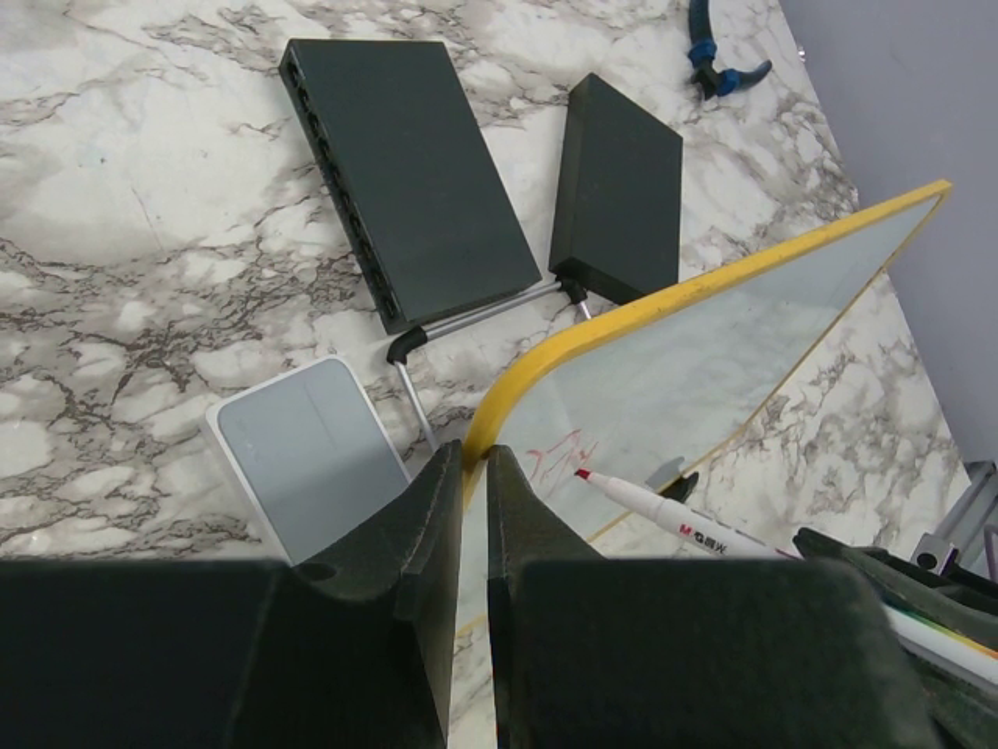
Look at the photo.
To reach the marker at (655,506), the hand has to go right.
